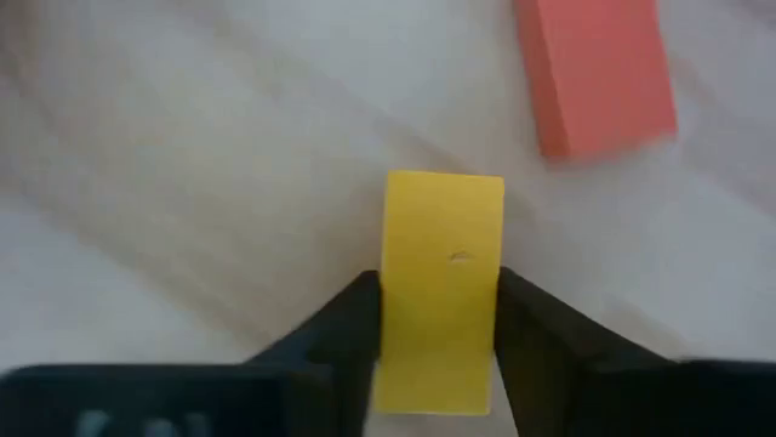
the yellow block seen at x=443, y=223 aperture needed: 0.026 m
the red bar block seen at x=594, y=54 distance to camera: 0.096 m
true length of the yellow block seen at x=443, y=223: 0.057 m
